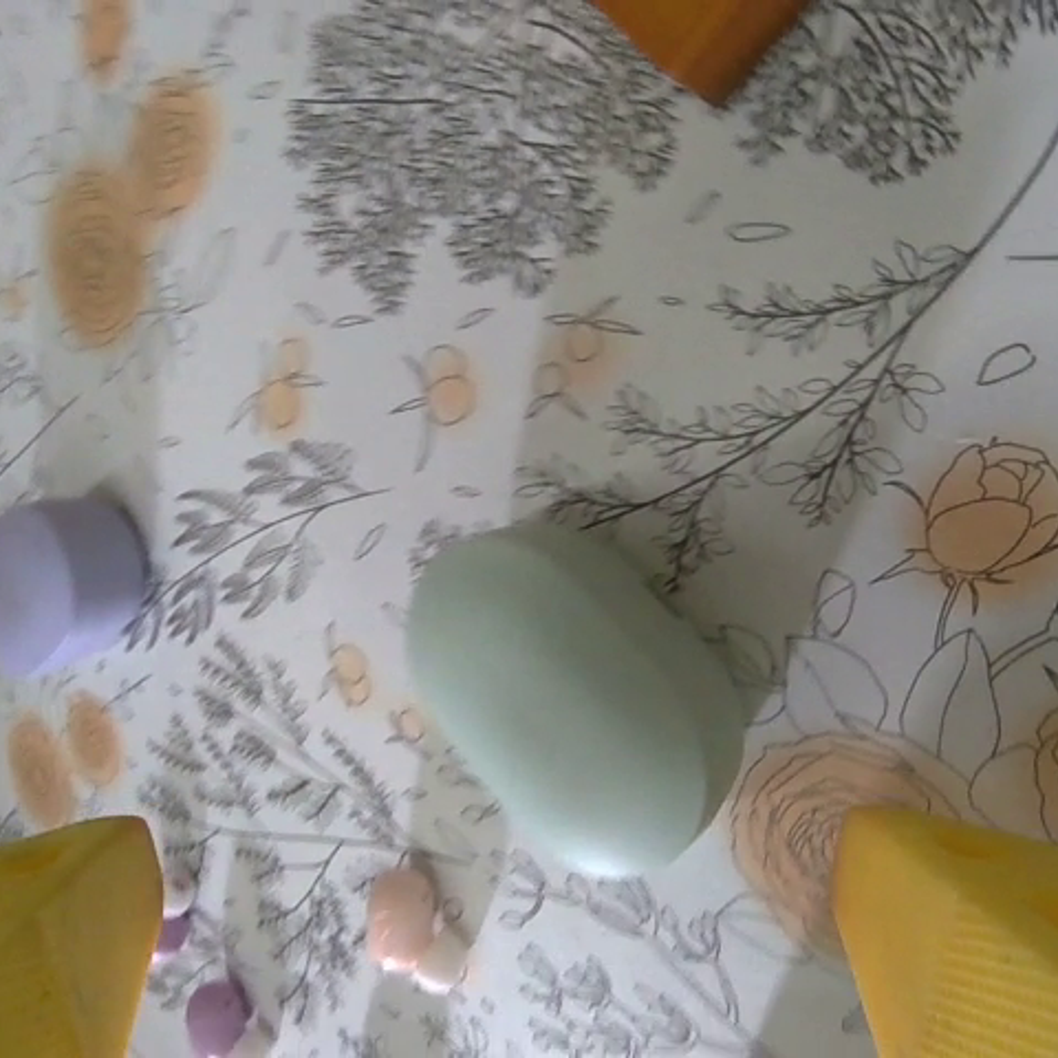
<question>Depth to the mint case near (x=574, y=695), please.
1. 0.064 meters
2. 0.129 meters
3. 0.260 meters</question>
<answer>2</answer>
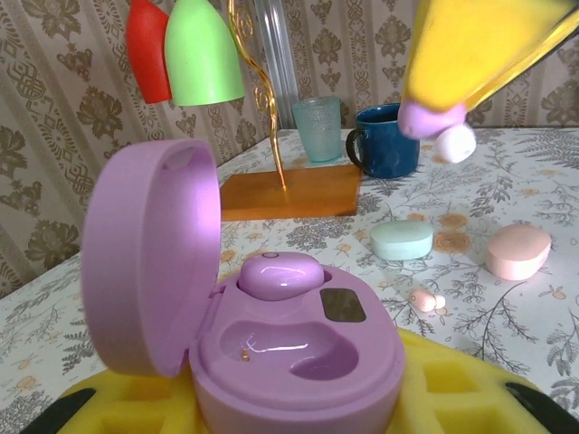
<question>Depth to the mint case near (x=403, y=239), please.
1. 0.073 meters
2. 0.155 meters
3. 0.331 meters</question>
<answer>3</answer>
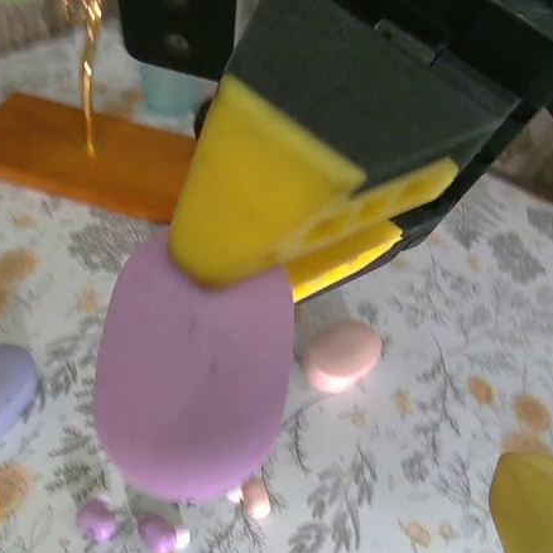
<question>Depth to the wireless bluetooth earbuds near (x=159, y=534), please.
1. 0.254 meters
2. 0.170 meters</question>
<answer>1</answer>
